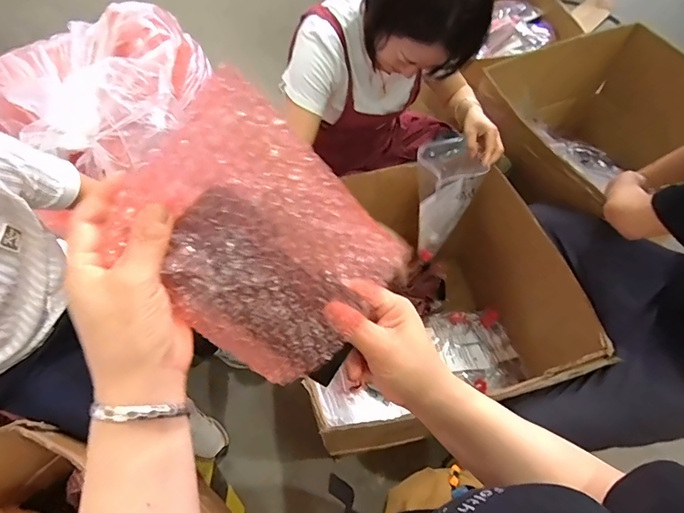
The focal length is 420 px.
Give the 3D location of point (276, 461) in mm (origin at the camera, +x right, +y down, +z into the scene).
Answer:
(-185, 577, 1172)

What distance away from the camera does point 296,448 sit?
1.187 meters

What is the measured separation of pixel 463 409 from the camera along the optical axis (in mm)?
323

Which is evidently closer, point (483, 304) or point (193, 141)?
point (193, 141)

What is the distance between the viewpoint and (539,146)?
3.323 feet

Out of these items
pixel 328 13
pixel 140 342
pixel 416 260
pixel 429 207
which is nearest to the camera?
pixel 140 342

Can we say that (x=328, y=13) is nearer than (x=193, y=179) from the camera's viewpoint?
No

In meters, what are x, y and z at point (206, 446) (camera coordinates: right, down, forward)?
(-0.378, 0.533, 1.162)

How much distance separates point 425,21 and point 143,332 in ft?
2.240

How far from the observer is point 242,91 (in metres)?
0.240

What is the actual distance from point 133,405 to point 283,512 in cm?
108.5

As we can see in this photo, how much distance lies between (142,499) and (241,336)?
0.345 feet

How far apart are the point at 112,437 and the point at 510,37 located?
1759 mm

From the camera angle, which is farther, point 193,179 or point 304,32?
point 304,32

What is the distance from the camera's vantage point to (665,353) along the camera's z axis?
2.539 ft

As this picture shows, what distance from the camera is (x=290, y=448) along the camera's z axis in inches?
46.66

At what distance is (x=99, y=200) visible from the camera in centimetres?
26.7

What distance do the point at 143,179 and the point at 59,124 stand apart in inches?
38.76

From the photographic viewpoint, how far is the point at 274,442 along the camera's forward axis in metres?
1.189

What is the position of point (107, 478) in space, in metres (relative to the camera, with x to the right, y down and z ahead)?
(-0.126, 0.119, 0.224)

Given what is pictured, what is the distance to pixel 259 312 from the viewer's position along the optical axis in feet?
0.932

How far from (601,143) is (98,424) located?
1.889 meters

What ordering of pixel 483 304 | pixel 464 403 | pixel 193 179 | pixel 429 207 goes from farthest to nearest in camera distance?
pixel 483 304 > pixel 429 207 > pixel 464 403 > pixel 193 179
